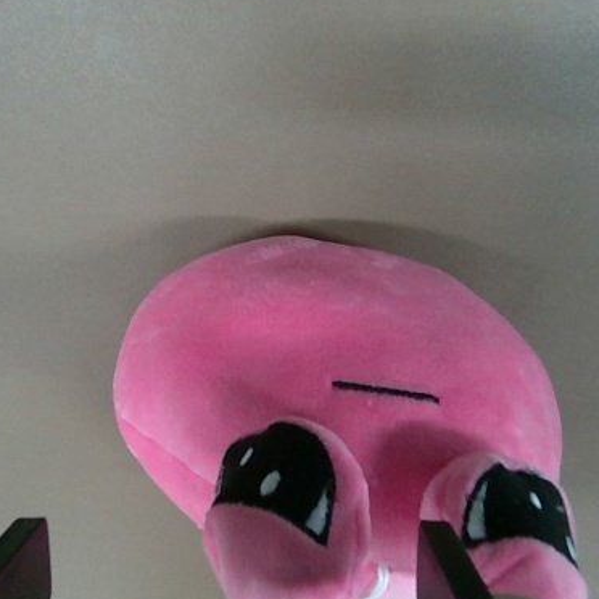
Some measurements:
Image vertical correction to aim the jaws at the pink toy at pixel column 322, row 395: up
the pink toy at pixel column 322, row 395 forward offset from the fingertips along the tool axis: 4cm
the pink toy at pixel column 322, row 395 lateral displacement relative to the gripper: 3cm right
